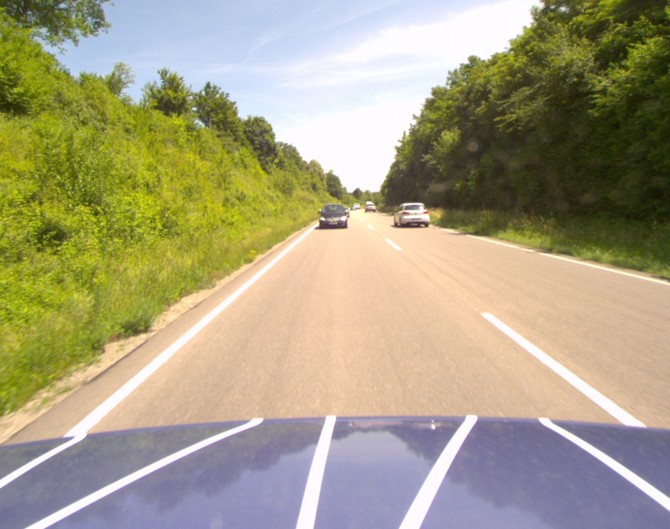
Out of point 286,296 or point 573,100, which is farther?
point 573,100

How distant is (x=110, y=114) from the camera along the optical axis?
27318mm

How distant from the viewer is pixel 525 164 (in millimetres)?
23024

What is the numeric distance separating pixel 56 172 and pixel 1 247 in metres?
5.35

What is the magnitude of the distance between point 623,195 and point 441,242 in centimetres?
701

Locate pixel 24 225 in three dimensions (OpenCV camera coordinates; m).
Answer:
(-7.59, -0.99, 10.07)

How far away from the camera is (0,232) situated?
8.26m

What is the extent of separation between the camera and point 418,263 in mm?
11270

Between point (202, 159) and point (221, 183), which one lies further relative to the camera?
point (202, 159)

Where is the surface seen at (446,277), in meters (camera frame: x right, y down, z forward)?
(2.41, 0.25, 9.16)

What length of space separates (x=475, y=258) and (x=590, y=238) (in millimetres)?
4175

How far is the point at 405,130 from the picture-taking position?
73.5m

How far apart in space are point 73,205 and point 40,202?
1.66m

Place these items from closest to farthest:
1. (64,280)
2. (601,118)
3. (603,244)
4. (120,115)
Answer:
(64,280)
(603,244)
(601,118)
(120,115)

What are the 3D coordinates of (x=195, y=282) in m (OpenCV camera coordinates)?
(-3.02, 0.35, 9.07)

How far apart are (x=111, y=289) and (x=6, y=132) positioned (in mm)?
14346

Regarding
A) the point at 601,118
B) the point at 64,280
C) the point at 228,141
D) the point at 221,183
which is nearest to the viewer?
the point at 64,280

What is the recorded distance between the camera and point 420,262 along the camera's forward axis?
1149cm

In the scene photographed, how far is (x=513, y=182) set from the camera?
1048 inches

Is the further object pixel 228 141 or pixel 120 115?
pixel 228 141

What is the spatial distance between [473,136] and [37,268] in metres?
40.1

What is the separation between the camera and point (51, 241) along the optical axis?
10.3 meters

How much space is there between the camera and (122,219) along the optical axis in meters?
13.9
